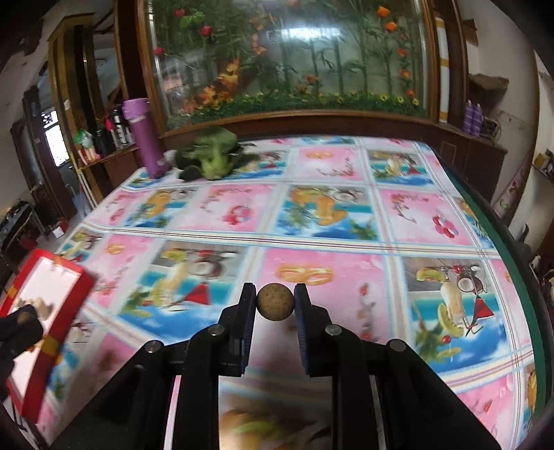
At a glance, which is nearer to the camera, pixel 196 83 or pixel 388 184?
pixel 388 184

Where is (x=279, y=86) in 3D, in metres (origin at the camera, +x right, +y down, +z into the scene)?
(0.030, -0.863, 1.034)

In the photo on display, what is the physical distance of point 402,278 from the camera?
0.582 ft

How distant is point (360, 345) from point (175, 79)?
1593 millimetres

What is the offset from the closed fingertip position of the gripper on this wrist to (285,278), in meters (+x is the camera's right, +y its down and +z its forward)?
(0.010, 0.005, 0.069)

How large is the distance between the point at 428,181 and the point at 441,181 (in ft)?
0.107

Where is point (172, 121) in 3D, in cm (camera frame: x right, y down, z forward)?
(-71.1, -78.9, 122.0)

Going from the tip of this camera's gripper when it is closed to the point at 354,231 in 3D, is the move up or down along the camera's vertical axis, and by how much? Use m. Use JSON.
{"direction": "up", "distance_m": 0.039}

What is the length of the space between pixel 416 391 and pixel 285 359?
11.2 centimetres

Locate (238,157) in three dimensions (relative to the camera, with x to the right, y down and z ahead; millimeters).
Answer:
(-74, -155, 409)

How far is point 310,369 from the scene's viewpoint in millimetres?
65

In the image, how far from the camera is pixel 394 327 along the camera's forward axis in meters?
0.143

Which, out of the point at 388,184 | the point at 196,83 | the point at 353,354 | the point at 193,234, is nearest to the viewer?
the point at 353,354

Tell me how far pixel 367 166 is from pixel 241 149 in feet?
0.811

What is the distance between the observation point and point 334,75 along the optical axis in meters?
0.938

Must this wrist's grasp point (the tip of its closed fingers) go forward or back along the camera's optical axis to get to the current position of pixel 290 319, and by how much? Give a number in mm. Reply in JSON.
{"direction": "forward", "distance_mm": 37}

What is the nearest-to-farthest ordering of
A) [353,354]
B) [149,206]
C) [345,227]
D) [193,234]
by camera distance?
[353,354]
[345,227]
[193,234]
[149,206]

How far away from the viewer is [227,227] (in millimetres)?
270

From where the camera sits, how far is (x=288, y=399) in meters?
0.115

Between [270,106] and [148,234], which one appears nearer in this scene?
[148,234]

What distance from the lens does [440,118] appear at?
2.998ft

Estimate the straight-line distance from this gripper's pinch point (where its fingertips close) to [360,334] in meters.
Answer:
0.081

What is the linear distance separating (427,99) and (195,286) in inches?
57.55

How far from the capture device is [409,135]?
3.149ft

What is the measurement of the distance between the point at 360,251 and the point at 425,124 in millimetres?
1219

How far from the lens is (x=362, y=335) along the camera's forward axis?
0.144 m
